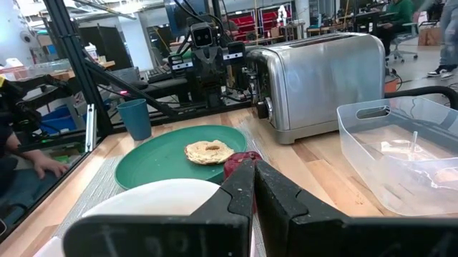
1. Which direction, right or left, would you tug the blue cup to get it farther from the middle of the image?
left
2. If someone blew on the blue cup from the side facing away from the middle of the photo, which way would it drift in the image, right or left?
right
